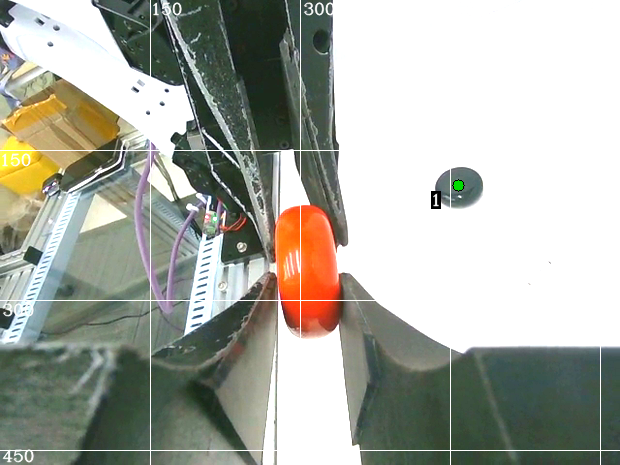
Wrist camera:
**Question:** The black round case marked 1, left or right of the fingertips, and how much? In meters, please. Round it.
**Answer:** right 0.16

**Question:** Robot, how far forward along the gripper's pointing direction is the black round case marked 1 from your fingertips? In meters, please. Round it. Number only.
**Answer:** 0.21

